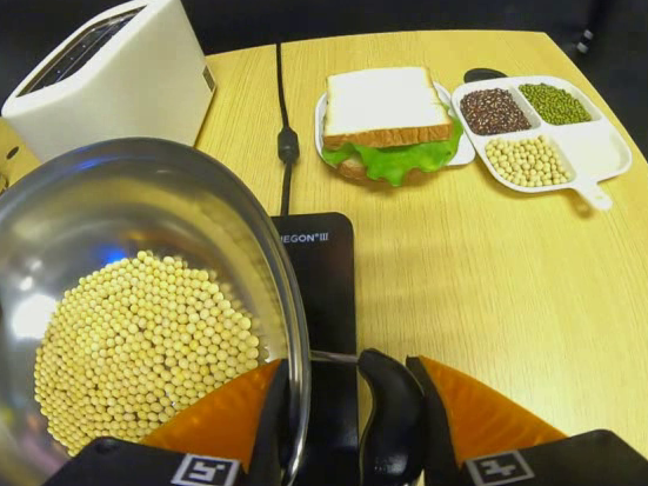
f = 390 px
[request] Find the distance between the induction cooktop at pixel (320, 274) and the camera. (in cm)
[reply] About 22.3 centimeters
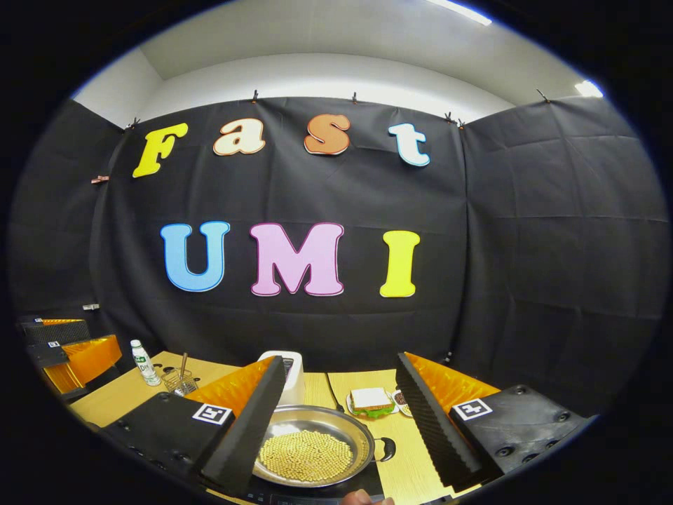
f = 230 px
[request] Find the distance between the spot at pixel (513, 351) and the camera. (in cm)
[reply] About 66.5 centimeters
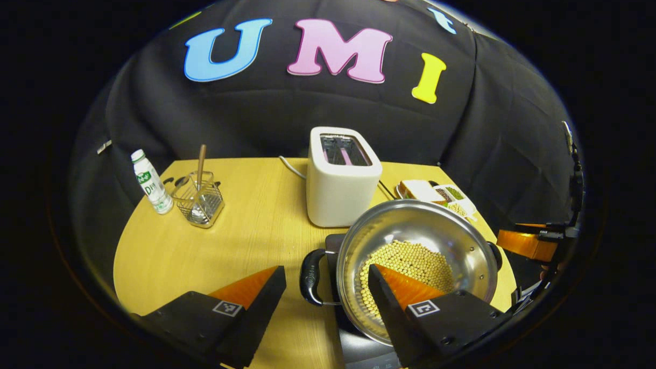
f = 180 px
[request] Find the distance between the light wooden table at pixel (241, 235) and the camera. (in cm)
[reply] About 31.7 centimeters
